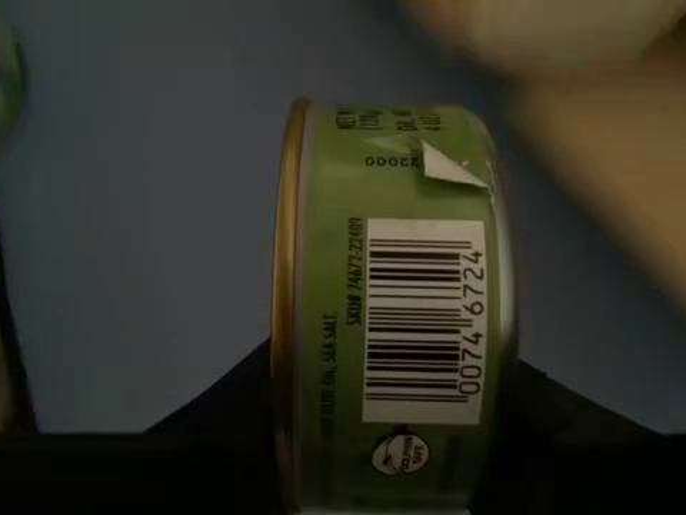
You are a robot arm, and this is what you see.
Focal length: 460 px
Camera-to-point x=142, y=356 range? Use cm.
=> 28.6cm.
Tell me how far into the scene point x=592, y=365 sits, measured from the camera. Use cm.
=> 21.0cm.
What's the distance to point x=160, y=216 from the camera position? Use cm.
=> 28.5cm.
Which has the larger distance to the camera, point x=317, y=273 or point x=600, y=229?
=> Point x=600, y=229.
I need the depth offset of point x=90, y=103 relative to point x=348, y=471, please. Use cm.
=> 23.5cm.
